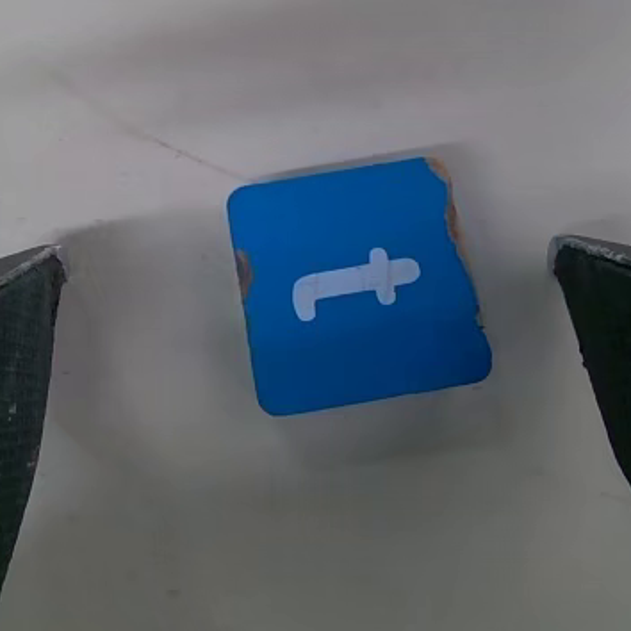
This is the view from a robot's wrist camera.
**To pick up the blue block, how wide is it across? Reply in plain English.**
Approximately 31mm.

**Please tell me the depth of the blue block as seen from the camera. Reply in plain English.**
Roughly 97mm from the viewpoint.

